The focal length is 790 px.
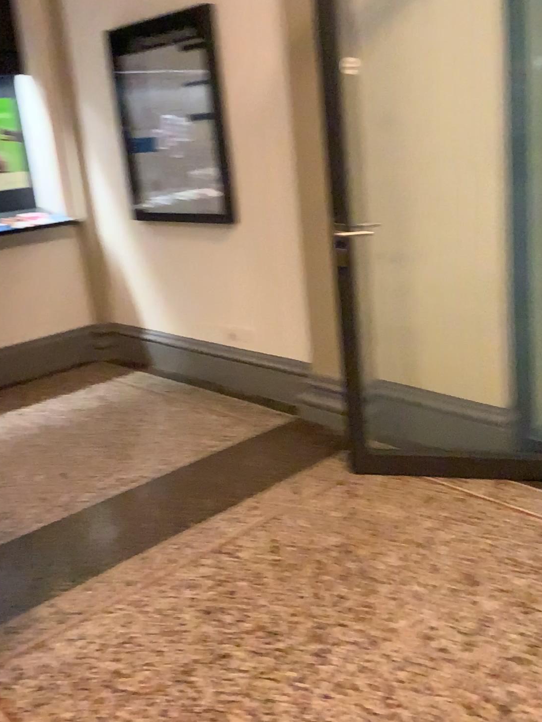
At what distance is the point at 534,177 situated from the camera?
2.87m

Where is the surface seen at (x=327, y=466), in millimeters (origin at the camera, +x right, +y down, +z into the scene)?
(247, 458, 3465)

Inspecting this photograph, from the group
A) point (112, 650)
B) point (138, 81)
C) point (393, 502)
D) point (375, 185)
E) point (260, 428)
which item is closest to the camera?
point (112, 650)

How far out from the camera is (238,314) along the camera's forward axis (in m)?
4.40

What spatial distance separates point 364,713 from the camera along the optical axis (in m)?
2.02

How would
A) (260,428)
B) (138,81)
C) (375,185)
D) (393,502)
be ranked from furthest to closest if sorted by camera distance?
(138,81) > (260,428) > (375,185) > (393,502)

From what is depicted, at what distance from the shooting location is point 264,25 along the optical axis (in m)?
3.68

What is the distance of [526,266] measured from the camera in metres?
3.04

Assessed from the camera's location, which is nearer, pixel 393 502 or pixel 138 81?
pixel 393 502

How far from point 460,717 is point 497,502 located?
1127 mm

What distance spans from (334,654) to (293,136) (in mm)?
2289

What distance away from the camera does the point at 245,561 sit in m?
2.77

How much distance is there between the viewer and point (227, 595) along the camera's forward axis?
8.48 feet

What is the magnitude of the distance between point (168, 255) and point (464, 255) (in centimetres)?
211

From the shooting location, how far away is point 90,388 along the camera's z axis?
15.9ft

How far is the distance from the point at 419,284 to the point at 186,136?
167 centimetres

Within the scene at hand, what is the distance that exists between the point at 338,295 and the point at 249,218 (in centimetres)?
119

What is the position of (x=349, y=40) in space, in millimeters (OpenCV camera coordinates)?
(343, -1402, 3368)

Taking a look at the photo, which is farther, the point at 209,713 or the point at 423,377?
the point at 423,377

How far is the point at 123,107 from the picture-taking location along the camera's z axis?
185 inches

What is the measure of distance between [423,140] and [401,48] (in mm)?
389

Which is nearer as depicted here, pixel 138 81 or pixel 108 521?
pixel 108 521

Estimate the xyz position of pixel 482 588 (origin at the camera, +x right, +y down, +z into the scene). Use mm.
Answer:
(661, 708, 2480)
